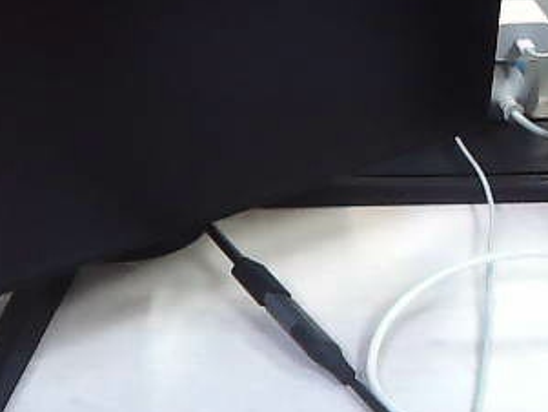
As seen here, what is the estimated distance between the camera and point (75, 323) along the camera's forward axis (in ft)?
1.334

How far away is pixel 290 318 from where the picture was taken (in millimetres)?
375

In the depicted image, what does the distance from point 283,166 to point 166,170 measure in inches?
2.61

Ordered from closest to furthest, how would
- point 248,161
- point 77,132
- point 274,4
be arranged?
point 77,132 < point 274,4 < point 248,161

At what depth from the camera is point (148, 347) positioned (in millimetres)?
387

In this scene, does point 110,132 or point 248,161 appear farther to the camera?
point 248,161

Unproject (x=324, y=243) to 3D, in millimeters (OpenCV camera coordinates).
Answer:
(29, 21, 470)

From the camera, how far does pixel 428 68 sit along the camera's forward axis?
44.2 centimetres

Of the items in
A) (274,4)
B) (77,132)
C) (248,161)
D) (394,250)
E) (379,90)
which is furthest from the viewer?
(394,250)

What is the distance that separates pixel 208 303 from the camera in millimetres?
418

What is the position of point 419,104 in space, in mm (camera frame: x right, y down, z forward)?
(80, -55, 450)

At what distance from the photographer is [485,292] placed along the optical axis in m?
0.417

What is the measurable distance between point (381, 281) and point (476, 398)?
100mm

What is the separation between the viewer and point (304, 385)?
14.10 inches

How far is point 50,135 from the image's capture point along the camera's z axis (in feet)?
1.082

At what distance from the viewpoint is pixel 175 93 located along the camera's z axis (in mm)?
356

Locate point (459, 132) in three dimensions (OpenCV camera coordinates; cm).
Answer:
(10.8, -4.3, 48.0)

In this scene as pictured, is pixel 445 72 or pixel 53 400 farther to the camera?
pixel 445 72

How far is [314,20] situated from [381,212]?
0.153 meters

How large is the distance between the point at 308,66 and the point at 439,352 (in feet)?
0.484

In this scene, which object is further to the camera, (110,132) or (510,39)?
(510,39)

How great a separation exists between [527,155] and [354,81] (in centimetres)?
20.2

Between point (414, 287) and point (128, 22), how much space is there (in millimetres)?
197
